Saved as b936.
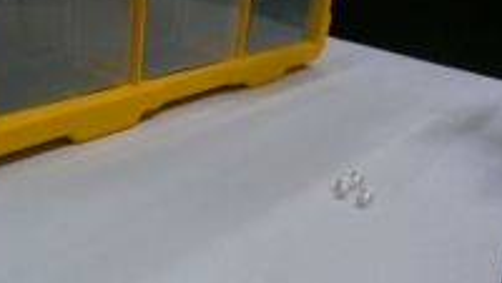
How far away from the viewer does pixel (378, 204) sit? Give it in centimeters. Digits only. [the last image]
32.9

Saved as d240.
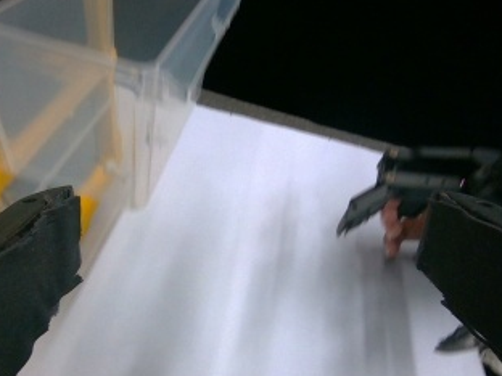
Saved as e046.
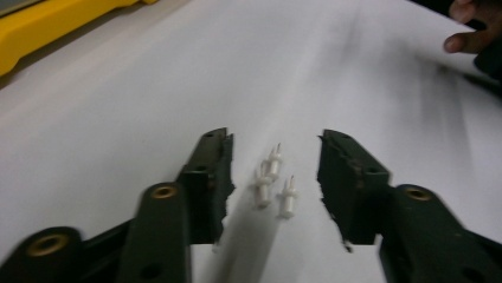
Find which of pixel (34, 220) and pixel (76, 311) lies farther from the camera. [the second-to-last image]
pixel (76, 311)

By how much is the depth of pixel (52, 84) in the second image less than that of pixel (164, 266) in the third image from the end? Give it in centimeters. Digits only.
11.9

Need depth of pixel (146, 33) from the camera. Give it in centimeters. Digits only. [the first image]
37.8

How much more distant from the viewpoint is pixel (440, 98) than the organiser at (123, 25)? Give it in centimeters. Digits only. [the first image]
18.5

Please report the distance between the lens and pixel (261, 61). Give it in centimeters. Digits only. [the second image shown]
120.8

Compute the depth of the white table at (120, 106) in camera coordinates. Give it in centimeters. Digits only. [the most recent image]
14.5

